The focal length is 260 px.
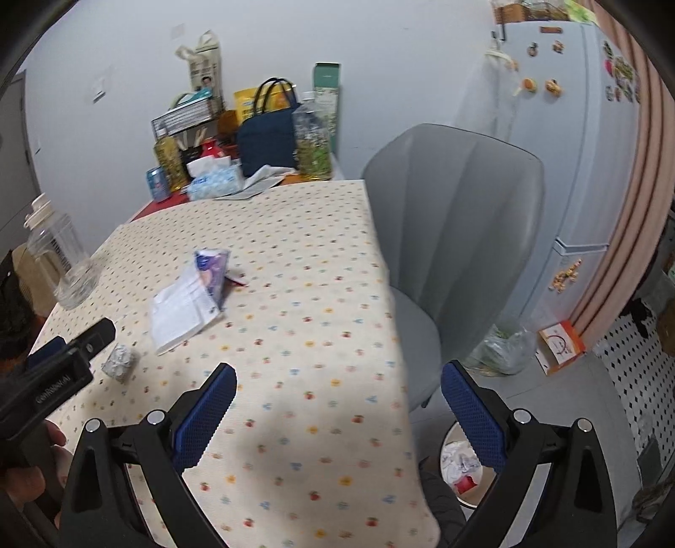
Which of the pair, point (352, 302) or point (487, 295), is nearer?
point (352, 302)

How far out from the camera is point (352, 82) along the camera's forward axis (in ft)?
2.445

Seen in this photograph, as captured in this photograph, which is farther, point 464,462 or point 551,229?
point 551,229

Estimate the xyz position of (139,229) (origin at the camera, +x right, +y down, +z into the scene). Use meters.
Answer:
(-0.505, -0.154, 0.508)

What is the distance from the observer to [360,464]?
6.34 inches

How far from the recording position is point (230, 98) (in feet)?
2.424

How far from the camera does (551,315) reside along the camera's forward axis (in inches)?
35.17

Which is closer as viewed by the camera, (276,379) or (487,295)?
(276,379)

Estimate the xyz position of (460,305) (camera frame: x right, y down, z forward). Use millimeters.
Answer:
(264, 36, 512)

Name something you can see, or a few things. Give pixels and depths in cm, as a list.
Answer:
- crumpled ball (119, 362): 20.3 cm
- grey shell chair (455, 236): 53.0 cm
- white packet (190, 303): 26.2 cm

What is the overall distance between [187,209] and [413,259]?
589 mm

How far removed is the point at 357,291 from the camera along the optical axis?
30.0cm

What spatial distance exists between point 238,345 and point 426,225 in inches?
20.38

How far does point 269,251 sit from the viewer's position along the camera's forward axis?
0.375 m

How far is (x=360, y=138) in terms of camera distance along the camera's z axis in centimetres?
90.6

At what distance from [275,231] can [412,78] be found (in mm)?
883

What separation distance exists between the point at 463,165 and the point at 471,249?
0.651 feet

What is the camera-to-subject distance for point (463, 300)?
0.499 m
